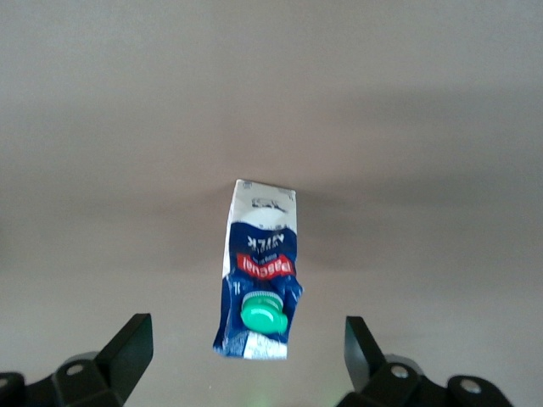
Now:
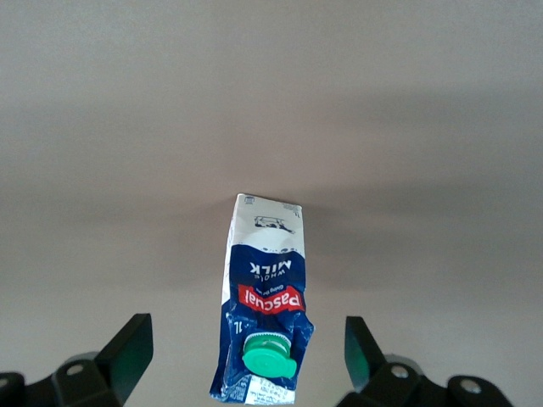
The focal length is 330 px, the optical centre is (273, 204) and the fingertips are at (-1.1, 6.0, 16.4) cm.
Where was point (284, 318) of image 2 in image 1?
[277, 281]
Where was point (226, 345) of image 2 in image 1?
[227, 308]
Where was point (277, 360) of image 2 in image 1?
[270, 317]
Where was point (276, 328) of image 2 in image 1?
[270, 289]
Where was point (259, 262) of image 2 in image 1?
[255, 236]
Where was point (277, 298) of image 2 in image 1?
[271, 265]
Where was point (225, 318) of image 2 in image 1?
[225, 282]
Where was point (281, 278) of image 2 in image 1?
[274, 249]
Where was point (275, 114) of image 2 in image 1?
[271, 108]
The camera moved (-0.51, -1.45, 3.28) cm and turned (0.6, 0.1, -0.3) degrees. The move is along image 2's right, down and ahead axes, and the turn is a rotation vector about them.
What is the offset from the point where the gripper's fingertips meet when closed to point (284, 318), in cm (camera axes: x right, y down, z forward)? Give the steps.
Match in image 1: (277, 281)
Lens distortion: small
Without the rotation = (277, 281) rotated by (-0.6, -0.1, 0.3) degrees = (276, 285)
Shift in y = 285 − 318 = -33 px
Pixels from centre = 285 − 204 = 81 px
Depth = (focal length × move down − pixels from centre × move ahead) ÷ shift = (330 × (-1.45) − 81 × 3.28) ÷ (-33) = (-478.5 − 265.68) ÷ (-33) = -744.18 ÷ (-33) = 22.6 cm
Right of the camera = (x − centre x) × depth ÷ focal length = (284 − 273) × 22.6 ÷ 330 = 0.8 cm
Down from the camera = (y − centre y) × depth ÷ focal length = (318 − 204) × 22.6 ÷ 330 = 7.8 cm
Offset = (right, down, depth) − fingertips = (0.8, 7.8, 22.6) − (-1.1, 6.0, 16.4) = (1.9, 1.8, 6.2) cm
If I closed now, would that point be between the fingertips? no
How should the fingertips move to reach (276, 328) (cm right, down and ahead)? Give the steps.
Match in image 1: (270, 289)
Lens distortion: small
Without the rotation = (270, 289) rotated by (-0.6, -0.1, 0.3) degrees = (269, 293)
Shift in y = 293 − 328 = -35 px
Pixels from centre = 293 − 204 = 89 px
Depth = (focal length × move down − pixels from centre × move ahead) ÷ shift = (330 × (-1.45) − 89 × 3.28) ÷ (-35) = (-478.5 − 291.92) ÷ (-35) = -770.42 ÷ (-35) = 22.0 cm
Right of the camera = (x − centre x) × depth ÷ focal length = (276 − 273) × 22.0 ÷ 330 = 0.2 cm
Down from the camera = (y − centre y) × depth ÷ focal length = (328 − 204) × 22.0 ÷ 330 = 8.3 cm
Offset = (right, down, depth) − fingertips = (0.2, 8.3, 22.0) − (-1.1, 6.0, 16.4) = (1.3, 2.3, 5.6) cm
If I closed now, would that point be between the fingertips? no
